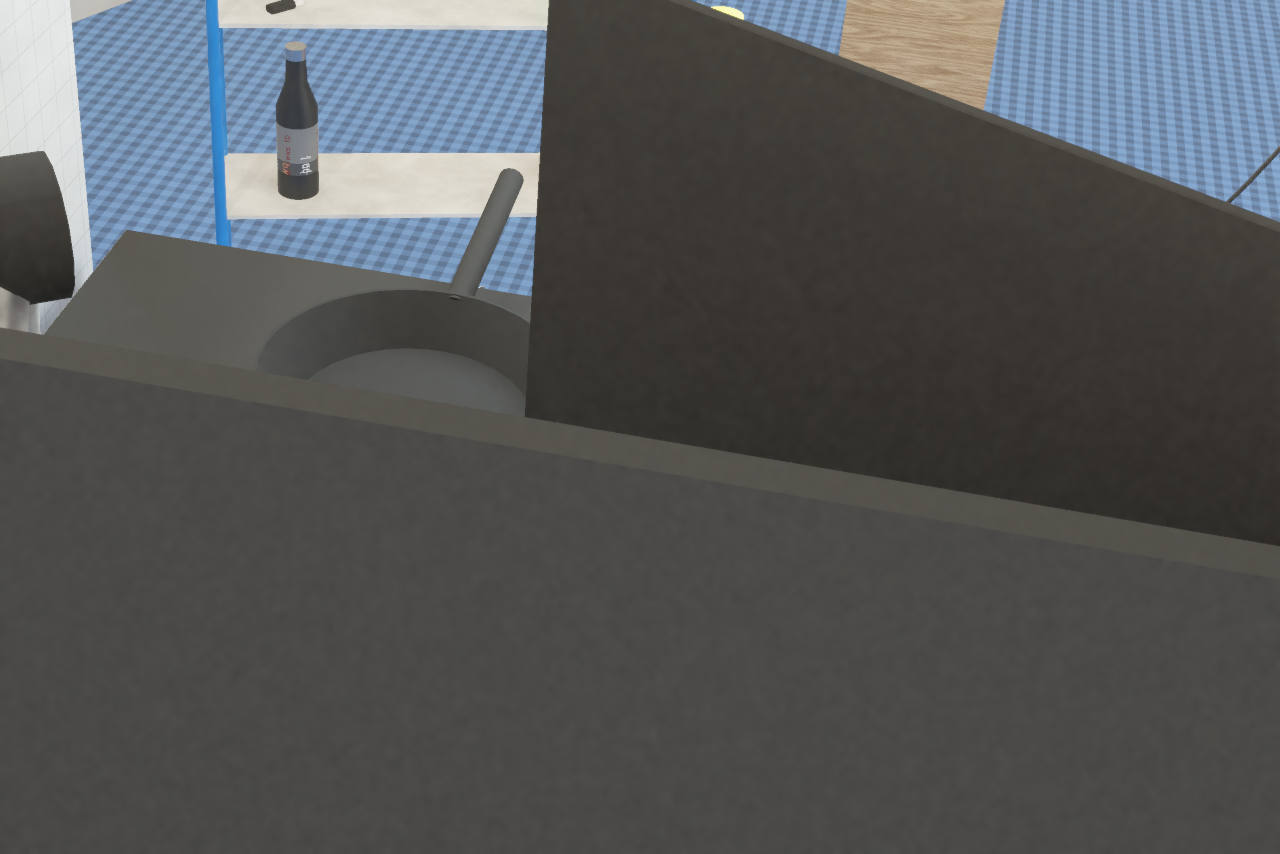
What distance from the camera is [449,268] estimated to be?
11.367ft

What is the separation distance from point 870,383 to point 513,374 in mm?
614

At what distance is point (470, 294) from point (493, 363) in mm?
63

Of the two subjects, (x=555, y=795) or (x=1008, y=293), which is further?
(x=1008, y=293)

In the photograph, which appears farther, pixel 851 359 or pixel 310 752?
pixel 851 359

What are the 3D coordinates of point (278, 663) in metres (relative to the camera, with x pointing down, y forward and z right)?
(0.098, 0.850, -0.150)

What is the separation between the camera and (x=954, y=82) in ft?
10.083

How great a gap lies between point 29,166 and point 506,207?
2.366 ft

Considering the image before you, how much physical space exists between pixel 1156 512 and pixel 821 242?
0.214 metres

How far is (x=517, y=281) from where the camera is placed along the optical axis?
344.8 centimetres

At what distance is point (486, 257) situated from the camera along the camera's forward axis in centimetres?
169.9

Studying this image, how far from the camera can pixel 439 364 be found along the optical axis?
1.646 m

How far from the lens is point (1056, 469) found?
1.013 meters

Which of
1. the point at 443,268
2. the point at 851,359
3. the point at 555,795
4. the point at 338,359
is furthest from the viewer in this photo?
the point at 443,268

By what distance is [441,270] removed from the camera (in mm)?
3457

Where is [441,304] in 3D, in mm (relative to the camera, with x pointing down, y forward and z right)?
(-99, 1659, -161)

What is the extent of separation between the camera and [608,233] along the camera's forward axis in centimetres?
113.0

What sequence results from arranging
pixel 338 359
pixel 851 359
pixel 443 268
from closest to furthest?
1. pixel 851 359
2. pixel 338 359
3. pixel 443 268

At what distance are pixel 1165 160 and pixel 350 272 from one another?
8.573ft

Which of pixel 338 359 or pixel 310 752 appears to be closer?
pixel 310 752

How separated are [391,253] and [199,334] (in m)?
1.840

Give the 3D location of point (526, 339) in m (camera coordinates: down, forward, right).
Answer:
(-0.070, 1.631, -0.090)

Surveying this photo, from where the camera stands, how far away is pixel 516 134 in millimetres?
3879
